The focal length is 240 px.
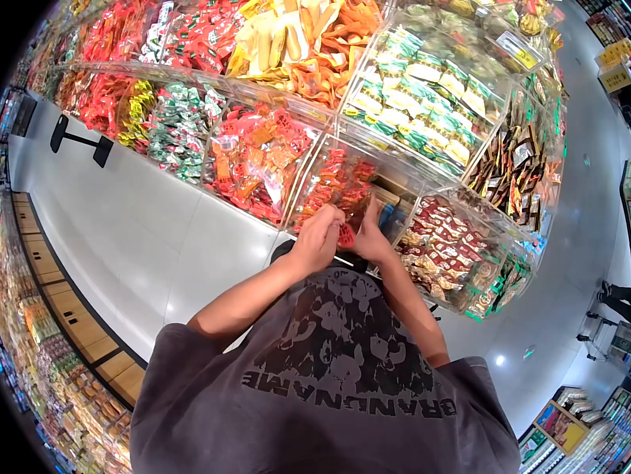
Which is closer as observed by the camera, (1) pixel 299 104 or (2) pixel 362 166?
(1) pixel 299 104

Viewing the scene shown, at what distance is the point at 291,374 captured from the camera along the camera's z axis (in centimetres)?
21.3

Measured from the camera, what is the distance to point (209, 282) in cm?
149.3

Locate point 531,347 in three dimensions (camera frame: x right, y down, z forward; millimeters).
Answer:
(2127, 1129, 1493)

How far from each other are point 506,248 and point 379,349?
46.3 centimetres

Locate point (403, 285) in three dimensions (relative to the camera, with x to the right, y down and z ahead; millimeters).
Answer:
(163, 90, 421)

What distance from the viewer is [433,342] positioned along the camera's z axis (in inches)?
13.93

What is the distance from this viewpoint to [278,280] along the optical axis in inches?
16.04

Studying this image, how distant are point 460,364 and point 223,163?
0.613 m

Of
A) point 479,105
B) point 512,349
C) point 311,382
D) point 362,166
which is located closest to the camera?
point 311,382

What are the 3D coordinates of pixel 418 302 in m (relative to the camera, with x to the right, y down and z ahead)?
(0.186, 0.120, 0.398)

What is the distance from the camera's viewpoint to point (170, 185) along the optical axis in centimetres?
148.1

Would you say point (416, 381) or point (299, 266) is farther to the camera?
point (299, 266)

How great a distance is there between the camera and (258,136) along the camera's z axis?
18.54 inches

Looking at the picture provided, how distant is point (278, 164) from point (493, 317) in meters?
2.073

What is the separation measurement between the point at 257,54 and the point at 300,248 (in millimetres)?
369

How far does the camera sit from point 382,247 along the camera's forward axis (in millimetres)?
458

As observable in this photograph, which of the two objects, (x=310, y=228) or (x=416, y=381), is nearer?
(x=416, y=381)

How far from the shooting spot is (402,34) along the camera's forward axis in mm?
307

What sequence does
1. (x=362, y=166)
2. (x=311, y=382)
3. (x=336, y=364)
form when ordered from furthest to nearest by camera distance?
(x=362, y=166), (x=336, y=364), (x=311, y=382)

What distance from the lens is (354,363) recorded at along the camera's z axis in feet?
0.828

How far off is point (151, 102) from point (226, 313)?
72.8cm

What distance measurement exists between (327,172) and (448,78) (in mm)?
318
